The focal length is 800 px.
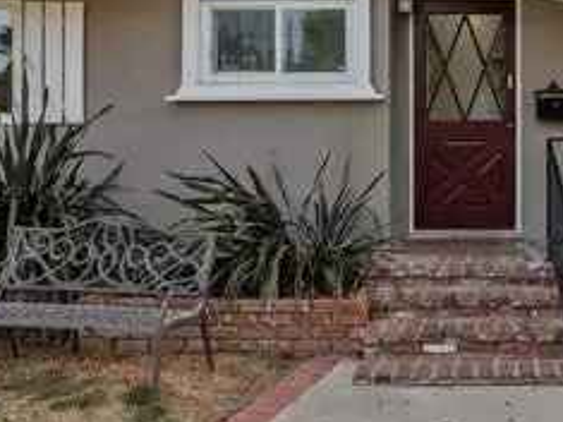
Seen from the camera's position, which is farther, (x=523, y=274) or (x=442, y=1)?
(x=442, y=1)

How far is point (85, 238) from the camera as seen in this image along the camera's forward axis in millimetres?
6364

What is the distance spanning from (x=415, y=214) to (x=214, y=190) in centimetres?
196

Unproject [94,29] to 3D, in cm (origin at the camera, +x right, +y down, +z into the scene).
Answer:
(-161, -163, 755)

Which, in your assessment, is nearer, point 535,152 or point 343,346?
point 343,346

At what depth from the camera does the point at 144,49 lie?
7.45m

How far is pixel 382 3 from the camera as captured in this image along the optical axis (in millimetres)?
6844

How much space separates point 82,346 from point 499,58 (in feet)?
14.2

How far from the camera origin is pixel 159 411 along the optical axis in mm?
5134

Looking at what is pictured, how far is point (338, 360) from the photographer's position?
590 centimetres

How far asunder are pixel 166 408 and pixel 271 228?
71.0 inches

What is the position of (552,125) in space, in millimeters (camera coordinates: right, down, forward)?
(2521, -787, 7121)

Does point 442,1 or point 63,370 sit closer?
point 63,370

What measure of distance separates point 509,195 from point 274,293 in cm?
265

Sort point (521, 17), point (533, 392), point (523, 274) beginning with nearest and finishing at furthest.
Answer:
point (533, 392) < point (523, 274) < point (521, 17)

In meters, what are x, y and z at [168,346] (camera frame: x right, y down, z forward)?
(-0.77, 0.97, 6.28)

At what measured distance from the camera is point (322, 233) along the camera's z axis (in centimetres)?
651

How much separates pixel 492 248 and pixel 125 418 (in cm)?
329

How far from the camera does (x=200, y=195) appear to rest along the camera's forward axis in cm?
725

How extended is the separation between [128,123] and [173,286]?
2197 mm

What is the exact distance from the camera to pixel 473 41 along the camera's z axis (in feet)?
24.4

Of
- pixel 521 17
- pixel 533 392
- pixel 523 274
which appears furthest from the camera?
pixel 521 17

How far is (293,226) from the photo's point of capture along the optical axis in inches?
263
